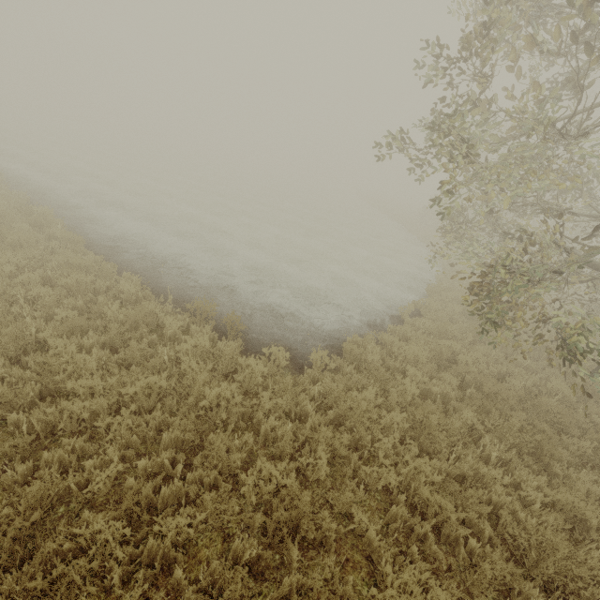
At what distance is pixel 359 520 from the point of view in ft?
12.4

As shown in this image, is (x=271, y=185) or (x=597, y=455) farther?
(x=271, y=185)

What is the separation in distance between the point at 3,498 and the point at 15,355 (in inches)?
102

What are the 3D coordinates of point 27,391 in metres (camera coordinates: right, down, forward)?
(-3.79, 1.27, 4.18)

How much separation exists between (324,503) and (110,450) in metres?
2.92

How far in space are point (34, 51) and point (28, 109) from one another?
47.4ft

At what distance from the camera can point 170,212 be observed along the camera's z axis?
16141 millimetres

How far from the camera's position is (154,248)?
10.9 metres

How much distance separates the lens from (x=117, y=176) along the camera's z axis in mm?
21359

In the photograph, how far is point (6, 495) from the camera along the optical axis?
131 inches

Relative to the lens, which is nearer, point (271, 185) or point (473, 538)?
point (473, 538)

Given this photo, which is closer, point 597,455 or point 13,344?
point 13,344

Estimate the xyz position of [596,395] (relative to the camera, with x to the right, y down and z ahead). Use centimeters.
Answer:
(756, 243, 765)

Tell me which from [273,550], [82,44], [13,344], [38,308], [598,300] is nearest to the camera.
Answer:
[273,550]

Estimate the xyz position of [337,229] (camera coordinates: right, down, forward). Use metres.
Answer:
(3.02, -5.63, 23.88)

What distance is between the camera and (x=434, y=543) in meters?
3.96

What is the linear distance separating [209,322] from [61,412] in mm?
3104

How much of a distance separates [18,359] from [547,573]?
27.3ft

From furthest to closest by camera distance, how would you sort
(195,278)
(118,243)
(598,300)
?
(598,300)
(118,243)
(195,278)

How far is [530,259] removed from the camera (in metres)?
6.25

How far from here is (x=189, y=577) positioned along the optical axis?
312 centimetres

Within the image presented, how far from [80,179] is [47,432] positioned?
18.9 m
